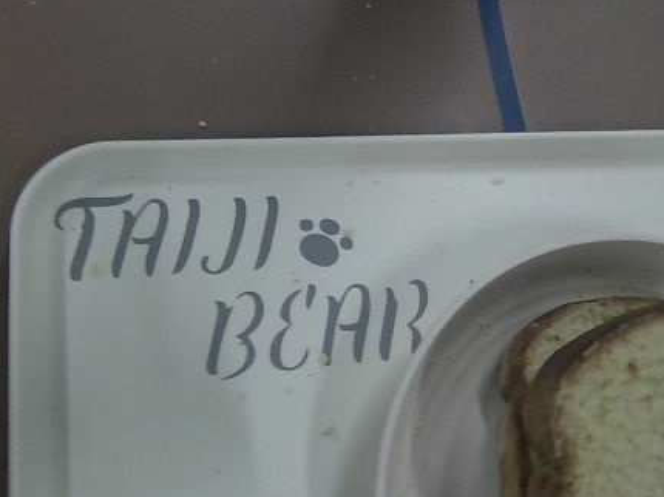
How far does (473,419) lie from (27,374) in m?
0.15

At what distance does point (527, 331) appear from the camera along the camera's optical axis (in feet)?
0.81

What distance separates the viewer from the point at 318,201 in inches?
10.55

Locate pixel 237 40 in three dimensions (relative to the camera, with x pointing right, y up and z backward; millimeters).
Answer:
(-38, 83, -285)

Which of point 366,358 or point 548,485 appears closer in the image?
point 548,485

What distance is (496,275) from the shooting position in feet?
0.82

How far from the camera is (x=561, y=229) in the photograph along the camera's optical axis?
277mm

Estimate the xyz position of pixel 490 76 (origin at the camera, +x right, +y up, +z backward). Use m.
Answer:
(0.065, 0.071, -0.298)

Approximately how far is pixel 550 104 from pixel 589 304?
0.09 metres

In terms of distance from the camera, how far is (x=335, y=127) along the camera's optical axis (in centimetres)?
28.1

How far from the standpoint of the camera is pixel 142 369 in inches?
9.45

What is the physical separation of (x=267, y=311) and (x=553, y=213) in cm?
11.6

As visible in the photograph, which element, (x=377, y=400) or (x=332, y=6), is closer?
(x=377, y=400)

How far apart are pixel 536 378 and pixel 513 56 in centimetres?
14.5

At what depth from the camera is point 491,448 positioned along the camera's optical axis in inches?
9.55

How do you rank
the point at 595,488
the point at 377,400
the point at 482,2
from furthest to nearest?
the point at 482,2, the point at 377,400, the point at 595,488

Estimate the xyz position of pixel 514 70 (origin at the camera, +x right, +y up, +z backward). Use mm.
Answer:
(76, 74, -301)

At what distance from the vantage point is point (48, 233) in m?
0.25

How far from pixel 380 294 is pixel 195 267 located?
6.7 cm

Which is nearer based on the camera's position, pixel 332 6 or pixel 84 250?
pixel 84 250

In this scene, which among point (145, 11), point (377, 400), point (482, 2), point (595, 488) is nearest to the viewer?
point (595, 488)

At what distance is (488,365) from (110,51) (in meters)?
0.18

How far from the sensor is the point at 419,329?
0.26 metres
